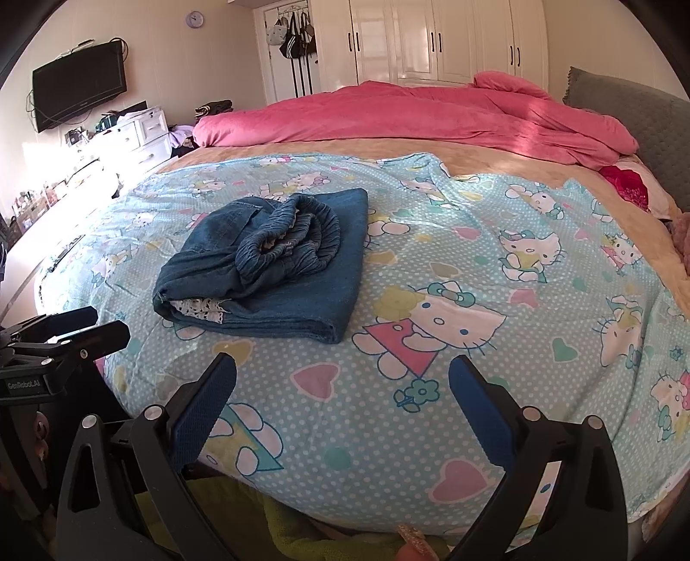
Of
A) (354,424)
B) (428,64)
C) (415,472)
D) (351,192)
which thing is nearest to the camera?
(415,472)

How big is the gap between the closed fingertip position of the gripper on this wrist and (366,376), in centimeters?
4.6

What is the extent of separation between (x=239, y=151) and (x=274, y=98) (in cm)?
296.3

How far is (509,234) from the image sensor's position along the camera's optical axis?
0.933 ft

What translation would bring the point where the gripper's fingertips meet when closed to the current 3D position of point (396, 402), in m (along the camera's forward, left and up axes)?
(0.021, -0.033, -0.037)

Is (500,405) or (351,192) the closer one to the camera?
(500,405)

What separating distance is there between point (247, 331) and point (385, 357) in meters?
0.111

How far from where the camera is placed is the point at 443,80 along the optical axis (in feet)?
5.981

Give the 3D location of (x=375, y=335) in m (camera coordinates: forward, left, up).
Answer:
(0.189, -0.024, -0.037)

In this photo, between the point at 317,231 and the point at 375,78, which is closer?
the point at 317,231

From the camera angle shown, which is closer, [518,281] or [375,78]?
[518,281]

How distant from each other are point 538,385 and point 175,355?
0.290m

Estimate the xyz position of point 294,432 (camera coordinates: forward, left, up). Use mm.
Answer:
(149, 30, -94)

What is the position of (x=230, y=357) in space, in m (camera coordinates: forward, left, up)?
(0.103, 0.047, -0.031)

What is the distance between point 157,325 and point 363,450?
0.225 metres

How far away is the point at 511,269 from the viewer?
23.3 centimetres

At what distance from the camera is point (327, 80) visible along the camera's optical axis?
2111mm

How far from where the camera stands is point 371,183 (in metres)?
0.409

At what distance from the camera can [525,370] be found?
0.147 metres

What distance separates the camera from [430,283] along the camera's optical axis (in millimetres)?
225

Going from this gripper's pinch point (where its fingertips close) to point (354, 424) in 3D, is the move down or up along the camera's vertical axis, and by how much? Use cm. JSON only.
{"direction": "down", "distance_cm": 4.9}

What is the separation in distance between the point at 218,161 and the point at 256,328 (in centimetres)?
68.1

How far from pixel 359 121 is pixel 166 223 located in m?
0.592

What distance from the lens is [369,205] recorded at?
1.152 ft

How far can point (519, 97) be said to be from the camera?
65.0cm

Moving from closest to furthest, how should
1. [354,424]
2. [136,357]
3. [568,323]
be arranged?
[354,424]
[568,323]
[136,357]

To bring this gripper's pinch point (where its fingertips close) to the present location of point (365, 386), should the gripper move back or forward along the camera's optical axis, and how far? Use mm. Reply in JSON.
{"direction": "forward", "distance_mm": 32}
